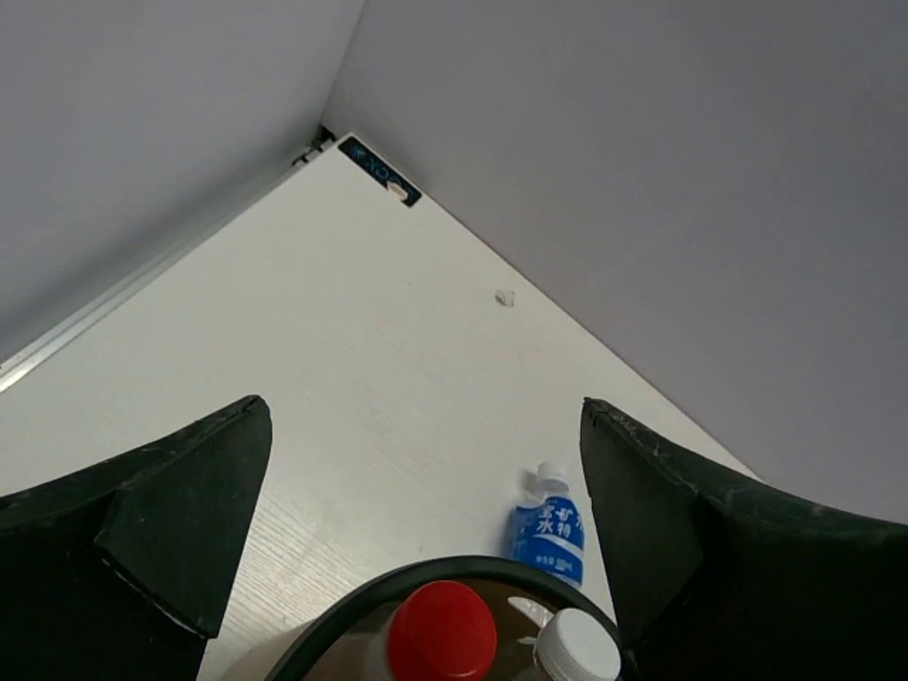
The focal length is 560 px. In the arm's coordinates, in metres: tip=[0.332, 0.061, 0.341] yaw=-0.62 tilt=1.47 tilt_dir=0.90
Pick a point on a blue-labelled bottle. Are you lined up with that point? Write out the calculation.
Blue-labelled bottle: at (546, 524)
Spot straight below the gripper: (210, 589)
Error right in the image ≈ 0.256 m
Error up in the image ≈ 0.067 m
Image right, in the arm's axes = (cos(yaw), sin(yaw)) = (cos(-0.62), sin(-0.62)) = (0.814, -0.581)
Image up, in the arm's axes = (-sin(yaw), cos(yaw)) = (0.581, 0.814)
Move = error right × image right + error up × image up = 0.256 × (0.814, -0.581) + 0.067 × (0.581, 0.814) = (0.247, -0.094) m
Target = tip + move = (0.332, 0.061) + (0.247, -0.094) = (0.579, -0.033) m
Length of the move = √(0.247² + (-0.094)²) = 0.264 m
Lined up (within 0.02 m)? 0.264 ≥ 0.02, so no
